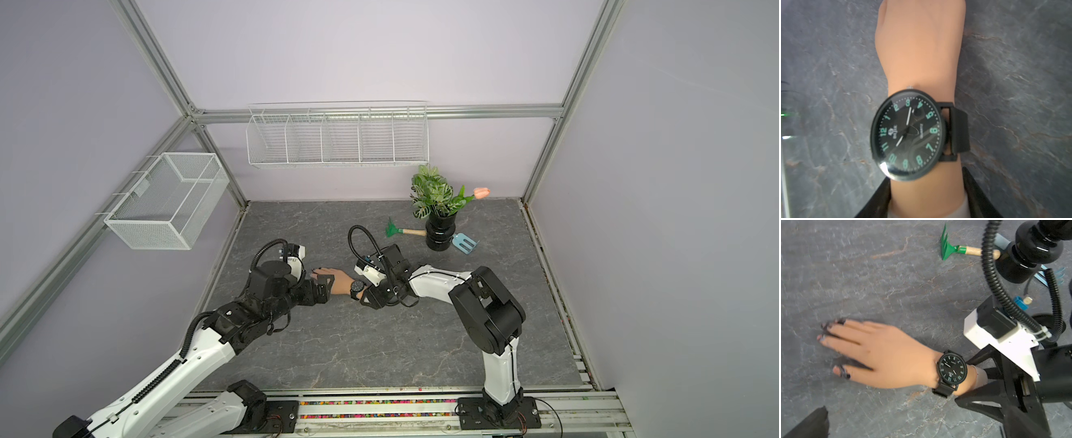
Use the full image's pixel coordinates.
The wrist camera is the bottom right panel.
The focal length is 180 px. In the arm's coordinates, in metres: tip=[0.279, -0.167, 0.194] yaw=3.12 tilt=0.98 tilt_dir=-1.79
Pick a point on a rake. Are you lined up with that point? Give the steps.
Rake: pixel (946, 246)
Where the gripper would land if lowered straight down: (874, 417)
Offset right in the image: about 0.129 m
Offset up in the image: about 0.326 m
Image right, in the arm's axes = (cos(yaw), sin(yaw)) = (cos(3.12), sin(3.12)) = (-1.000, 0.022)
Image up, in the arm's axes = (-sin(yaw), cos(yaw)) = (-0.022, -1.000)
Move = offset right * image right + offset up * image up = 0.129 * (-1.000, 0.022) + 0.326 * (-0.022, -1.000) = (-0.136, -0.323) m
New position = tip + move = (0.279, -0.167) + (-0.136, -0.323) = (0.143, -0.490) m
Length of the move = sqrt((-0.136)^2 + (-0.323)^2) = 0.350 m
Lined up (within 0.02 m)? 0.350 >= 0.02, so no
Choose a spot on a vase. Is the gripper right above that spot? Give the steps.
Vase: pixel (1037, 242)
Where the gripper would land if lowered straight down: (874, 417)
Offset right in the image: about 0.289 m
Offset up in the image: about 0.295 m
Image right, in the arm's axes = (cos(yaw), sin(yaw)) = (cos(3.12), sin(3.12)) = (-1.000, 0.022)
Image up, in the arm's axes = (-sin(yaw), cos(yaw)) = (-0.022, -1.000)
Move = offset right * image right + offset up * image up = 0.289 * (-1.000, 0.022) + 0.295 * (-0.022, -1.000) = (-0.295, -0.289) m
New position = tip + move = (0.279, -0.167) + (-0.295, -0.289) = (-0.016, -0.456) m
Length of the move = sqrt((-0.295)^2 + (-0.289)^2) = 0.413 m
Lined up (within 0.02 m)? 0.413 >= 0.02, so no
